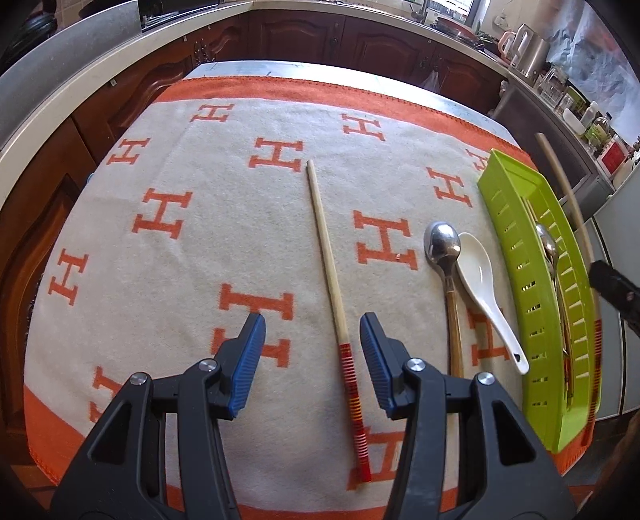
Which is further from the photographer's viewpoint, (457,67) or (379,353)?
(457,67)

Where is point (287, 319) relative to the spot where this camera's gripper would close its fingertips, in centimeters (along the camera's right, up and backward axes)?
(-1.5, -0.6, -1.2)

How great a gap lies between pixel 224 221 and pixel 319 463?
0.563ft

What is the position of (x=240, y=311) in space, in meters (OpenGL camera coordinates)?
(-0.044, -0.036, -0.141)

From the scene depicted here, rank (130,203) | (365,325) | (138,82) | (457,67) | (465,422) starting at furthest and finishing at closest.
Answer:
(457,67) > (138,82) > (130,203) > (365,325) > (465,422)

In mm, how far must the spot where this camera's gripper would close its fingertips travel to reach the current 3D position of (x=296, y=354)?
26

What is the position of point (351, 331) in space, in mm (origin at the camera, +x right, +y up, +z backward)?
(23, -48, -143)

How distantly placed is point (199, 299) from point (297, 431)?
9.9 centimetres

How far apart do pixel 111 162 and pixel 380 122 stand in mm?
317

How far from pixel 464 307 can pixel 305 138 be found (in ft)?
0.681

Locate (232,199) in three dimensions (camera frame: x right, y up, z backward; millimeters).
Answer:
(-62, 41, -180)

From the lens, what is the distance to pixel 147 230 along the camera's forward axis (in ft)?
0.518

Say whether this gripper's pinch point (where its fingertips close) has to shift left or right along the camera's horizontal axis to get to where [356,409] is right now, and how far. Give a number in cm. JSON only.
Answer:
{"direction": "right", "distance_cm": 2.5}

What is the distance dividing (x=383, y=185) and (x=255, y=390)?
186 mm

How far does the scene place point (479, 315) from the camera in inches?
6.16

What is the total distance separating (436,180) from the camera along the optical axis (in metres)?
0.221

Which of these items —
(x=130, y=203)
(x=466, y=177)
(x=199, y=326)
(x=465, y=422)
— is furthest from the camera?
(x=466, y=177)

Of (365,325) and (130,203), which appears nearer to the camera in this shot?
(365,325)

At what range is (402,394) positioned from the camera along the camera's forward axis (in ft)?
0.210

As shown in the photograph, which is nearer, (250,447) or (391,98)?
(250,447)

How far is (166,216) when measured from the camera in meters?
0.166

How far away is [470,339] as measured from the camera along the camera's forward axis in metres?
0.146

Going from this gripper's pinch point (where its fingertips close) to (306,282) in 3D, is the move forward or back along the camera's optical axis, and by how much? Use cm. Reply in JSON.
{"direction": "forward", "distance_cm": 2.5}

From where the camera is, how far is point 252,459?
0.098 m

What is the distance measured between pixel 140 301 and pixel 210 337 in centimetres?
5.8

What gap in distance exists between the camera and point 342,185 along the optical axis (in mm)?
199

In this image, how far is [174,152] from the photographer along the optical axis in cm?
20.0
